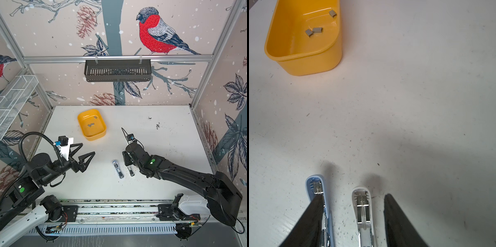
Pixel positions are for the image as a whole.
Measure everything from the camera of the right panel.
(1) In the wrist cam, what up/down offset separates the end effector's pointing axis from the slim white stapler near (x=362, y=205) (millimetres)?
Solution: down by 105
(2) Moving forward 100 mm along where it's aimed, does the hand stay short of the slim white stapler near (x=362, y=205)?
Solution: no
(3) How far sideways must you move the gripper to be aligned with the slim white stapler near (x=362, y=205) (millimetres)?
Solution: right by 15
